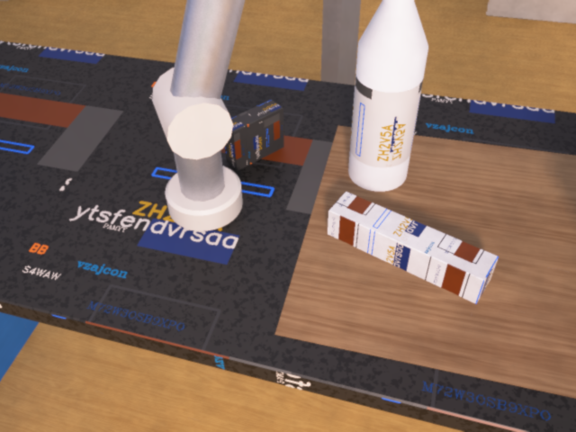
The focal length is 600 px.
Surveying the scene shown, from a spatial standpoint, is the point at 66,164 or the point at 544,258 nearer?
the point at 544,258

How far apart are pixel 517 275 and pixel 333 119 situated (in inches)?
13.74

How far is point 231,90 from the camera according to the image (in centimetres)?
95.2

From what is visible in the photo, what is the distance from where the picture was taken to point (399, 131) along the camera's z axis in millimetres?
718

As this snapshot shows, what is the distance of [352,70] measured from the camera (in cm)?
243.9

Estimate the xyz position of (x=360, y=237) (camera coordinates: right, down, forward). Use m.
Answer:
(0.083, 0.024, 0.699)

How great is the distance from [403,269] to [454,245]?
64mm

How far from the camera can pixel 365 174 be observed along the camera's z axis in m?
0.77

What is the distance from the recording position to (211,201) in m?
0.73

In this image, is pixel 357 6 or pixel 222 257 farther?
pixel 357 6

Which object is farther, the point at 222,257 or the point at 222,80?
the point at 222,257

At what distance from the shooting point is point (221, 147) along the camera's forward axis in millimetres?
664

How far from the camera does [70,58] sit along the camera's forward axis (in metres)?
1.03

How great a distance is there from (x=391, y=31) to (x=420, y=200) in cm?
22.5

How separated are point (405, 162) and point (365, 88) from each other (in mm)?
124

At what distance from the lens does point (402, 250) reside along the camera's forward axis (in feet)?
2.20

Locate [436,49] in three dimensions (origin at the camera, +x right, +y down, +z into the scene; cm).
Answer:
(67.6, -75.7, 280.1)
